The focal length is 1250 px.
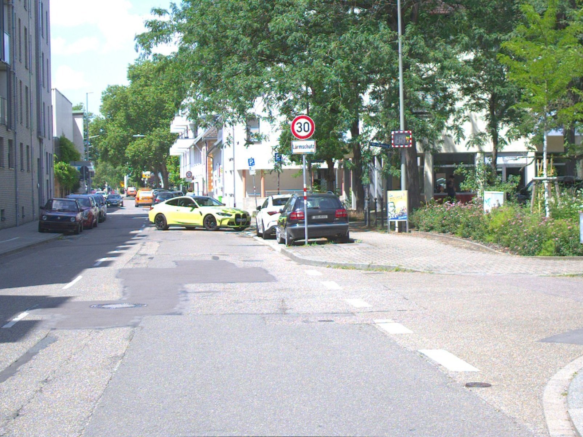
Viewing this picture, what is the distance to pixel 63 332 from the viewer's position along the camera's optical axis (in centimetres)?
1392

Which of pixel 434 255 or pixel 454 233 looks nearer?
pixel 434 255

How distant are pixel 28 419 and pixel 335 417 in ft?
6.92

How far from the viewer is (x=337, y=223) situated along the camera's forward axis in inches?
1299

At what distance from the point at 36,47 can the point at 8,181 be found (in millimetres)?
11492

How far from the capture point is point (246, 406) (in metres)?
8.90

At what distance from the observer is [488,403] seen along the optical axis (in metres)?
8.89

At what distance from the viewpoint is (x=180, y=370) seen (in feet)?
34.9

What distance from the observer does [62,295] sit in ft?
62.1

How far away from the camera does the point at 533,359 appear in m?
11.3

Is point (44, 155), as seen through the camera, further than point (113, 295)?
Yes

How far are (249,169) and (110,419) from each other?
70.3 m

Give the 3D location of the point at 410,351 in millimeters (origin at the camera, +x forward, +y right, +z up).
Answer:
(11834, 1122, -1255)

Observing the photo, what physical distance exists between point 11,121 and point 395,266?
30611 millimetres

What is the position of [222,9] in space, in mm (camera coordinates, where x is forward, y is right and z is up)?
(41010, -2267, 6835)

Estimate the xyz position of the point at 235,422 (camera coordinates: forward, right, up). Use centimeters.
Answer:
(830, -37, -135)

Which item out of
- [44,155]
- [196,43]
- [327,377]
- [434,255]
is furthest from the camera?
[44,155]

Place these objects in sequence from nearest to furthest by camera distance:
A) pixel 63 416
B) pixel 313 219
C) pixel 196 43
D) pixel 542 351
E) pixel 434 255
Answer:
pixel 63 416
pixel 542 351
pixel 434 255
pixel 313 219
pixel 196 43

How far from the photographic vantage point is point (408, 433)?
7.87 metres

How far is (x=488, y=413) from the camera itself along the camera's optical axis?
859 cm

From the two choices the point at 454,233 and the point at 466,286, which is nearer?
the point at 466,286

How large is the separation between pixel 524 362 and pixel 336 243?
2051 centimetres

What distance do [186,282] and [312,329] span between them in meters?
7.28
